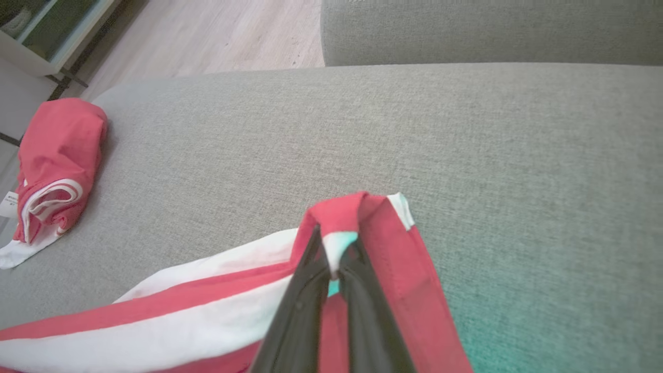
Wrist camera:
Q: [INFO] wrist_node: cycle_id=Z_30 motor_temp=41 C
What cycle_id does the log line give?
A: The log line gives a cycle_id of Z_30.
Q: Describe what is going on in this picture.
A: A dark gripper at the bottom of the view is pinching a piece of striped cloth that lies on a grey upholstered surface. Another bundled piece of cloth sits near the left edge. A pale wood-look floor is visible in the background.
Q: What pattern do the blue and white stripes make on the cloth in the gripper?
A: The stripes are red and white, not blue.
Q: How much distance separates the camera from pixel <218, 236>? (Unit: cm) Digits only.
A: 16.1
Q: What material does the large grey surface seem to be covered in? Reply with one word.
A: Fabric
Q: So how far away from us is pixel <466, 22> in this picture? (Unit: cm) Digits only.
A: 26.7
